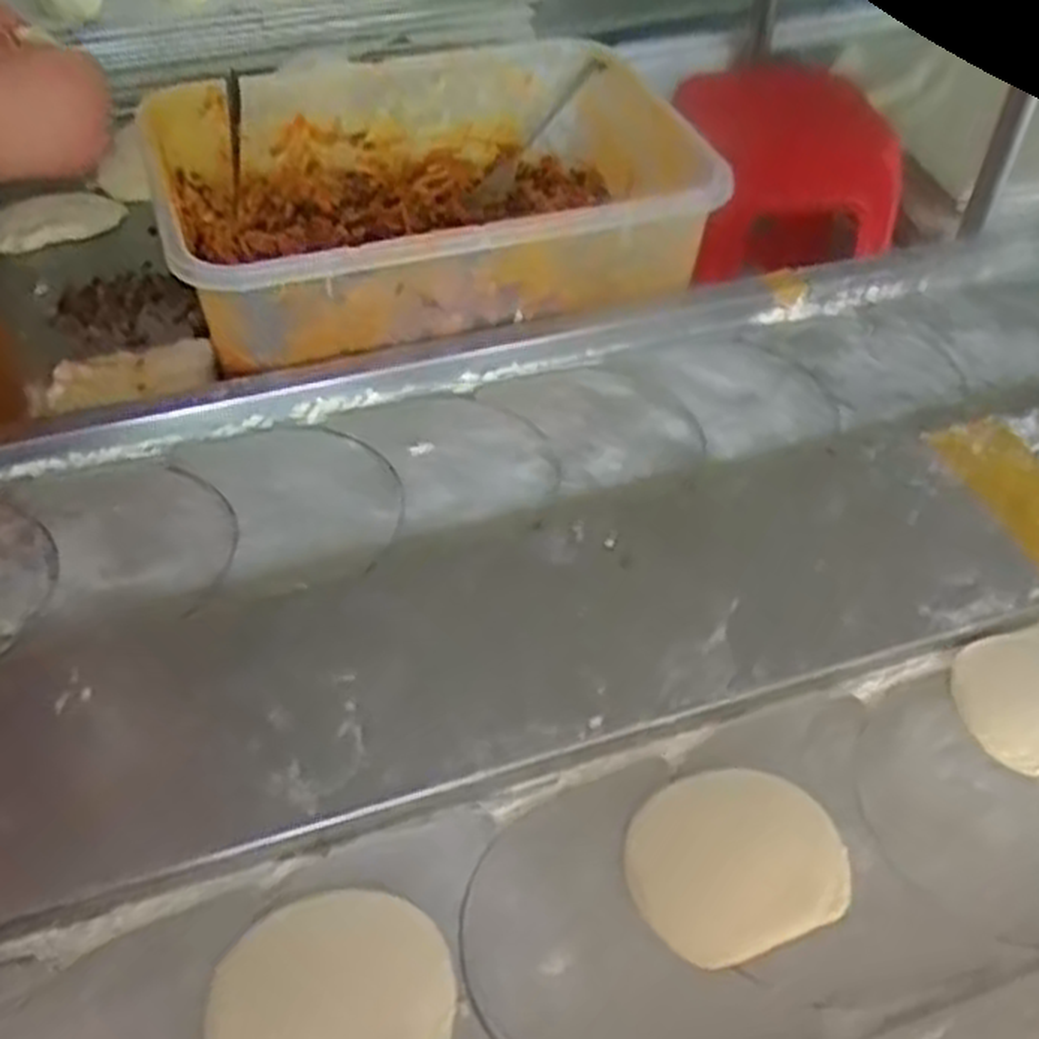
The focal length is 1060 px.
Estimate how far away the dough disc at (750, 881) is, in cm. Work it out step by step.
Opposite edges: (623, 868), (850, 868)
Physical span ≈ 10.3 cm
Apparent span = 850 − 623 = 227 px
Distance = focal length × physical span ÷ apparent span = 1060 × 10.3 ÷ 227 = 48.1 cm
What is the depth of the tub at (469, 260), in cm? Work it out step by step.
Opposite edges: (166, 264), (726, 161)
Physical span ≈ 42.6 cm
Apparent span = √((726 − 166)² + (264 − 161)²) = 569 px
Distance = focal length × physical span ÷ apparent span = 1060 × 42.6 ÷ 569 = 79.4 cm
